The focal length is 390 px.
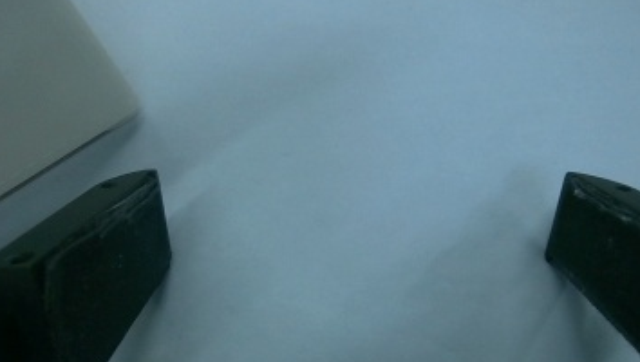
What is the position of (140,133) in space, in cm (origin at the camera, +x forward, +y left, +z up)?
(11.2, 5.0, 1.3)

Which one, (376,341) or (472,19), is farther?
(472,19)

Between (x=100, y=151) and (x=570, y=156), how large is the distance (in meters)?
0.131

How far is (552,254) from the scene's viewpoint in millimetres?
93

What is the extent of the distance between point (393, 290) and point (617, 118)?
3.41 inches

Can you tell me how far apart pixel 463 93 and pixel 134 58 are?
0.330ft

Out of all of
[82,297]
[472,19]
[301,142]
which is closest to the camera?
[82,297]

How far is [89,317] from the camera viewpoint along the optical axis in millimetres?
62

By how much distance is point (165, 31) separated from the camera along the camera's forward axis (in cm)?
12.7

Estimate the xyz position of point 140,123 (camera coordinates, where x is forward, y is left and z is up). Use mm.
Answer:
(113, 51, 16)

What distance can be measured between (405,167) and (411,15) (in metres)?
0.057

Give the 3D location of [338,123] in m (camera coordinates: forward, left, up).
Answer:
(0.113, -0.006, 0.016)

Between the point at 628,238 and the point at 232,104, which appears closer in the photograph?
the point at 628,238

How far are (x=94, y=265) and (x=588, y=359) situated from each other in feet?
0.342

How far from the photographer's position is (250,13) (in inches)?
5.14

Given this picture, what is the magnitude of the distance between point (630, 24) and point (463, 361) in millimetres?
126

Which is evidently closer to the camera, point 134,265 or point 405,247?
point 134,265

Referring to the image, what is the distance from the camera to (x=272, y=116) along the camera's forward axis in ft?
0.374

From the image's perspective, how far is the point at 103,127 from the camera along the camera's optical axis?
10.6 centimetres

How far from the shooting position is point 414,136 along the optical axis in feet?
0.364

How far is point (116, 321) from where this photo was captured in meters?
0.068

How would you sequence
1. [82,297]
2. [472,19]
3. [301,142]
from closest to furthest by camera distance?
[82,297] < [301,142] < [472,19]

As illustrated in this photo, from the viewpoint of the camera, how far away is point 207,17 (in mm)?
130
